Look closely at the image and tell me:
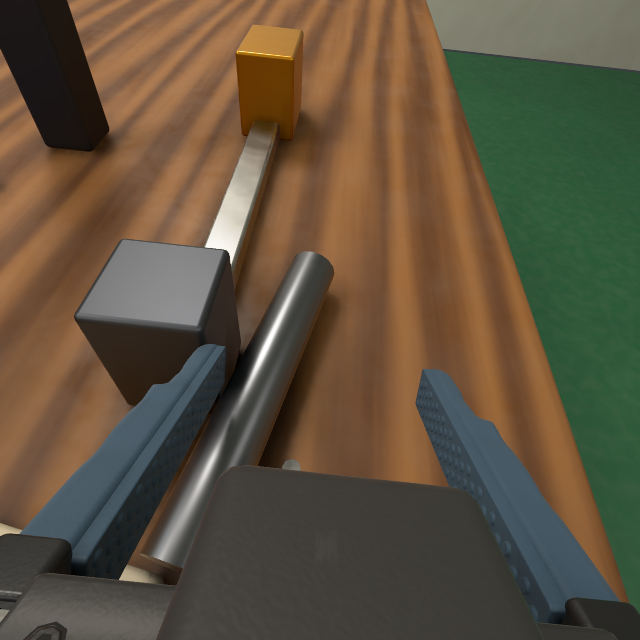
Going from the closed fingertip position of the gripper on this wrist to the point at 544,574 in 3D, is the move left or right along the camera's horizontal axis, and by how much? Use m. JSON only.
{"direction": "right", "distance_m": 0.042}

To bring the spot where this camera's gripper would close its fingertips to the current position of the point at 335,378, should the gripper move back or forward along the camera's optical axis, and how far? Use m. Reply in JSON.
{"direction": "forward", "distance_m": 0.067}

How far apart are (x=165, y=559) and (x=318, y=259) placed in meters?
0.175

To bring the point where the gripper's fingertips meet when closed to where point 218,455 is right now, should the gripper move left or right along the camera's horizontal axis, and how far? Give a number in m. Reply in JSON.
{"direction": "left", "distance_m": 0.044}

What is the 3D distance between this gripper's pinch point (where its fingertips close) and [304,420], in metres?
0.059

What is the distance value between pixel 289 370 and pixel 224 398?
0.119 ft

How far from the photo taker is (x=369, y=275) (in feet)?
0.954

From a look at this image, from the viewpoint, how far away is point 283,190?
0.350 metres

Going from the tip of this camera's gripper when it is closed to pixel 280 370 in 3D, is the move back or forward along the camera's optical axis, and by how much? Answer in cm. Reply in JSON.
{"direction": "forward", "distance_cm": 3.7}

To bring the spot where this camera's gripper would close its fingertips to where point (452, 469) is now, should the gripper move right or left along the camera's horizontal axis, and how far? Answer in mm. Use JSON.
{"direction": "right", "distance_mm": 39}

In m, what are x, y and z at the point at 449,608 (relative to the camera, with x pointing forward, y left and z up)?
(0.034, -0.011, -0.024)

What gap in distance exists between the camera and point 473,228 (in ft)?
1.101

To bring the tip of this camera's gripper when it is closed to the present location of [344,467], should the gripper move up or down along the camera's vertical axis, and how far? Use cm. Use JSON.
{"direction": "down", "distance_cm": 5.1}

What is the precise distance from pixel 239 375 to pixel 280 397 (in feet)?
0.076

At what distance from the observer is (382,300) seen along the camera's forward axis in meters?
0.276

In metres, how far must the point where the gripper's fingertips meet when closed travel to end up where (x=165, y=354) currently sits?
0.067

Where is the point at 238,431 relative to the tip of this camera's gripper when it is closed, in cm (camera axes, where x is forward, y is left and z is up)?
(1.2, 3.7, -2.7)

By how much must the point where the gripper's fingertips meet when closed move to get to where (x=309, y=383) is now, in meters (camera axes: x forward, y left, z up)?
(0.064, 0.007, -0.013)

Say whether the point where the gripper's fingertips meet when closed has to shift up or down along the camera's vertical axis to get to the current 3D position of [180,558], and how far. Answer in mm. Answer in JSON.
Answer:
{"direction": "down", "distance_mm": 64}

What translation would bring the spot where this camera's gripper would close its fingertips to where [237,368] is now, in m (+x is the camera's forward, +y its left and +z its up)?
(0.039, 0.043, -0.002)
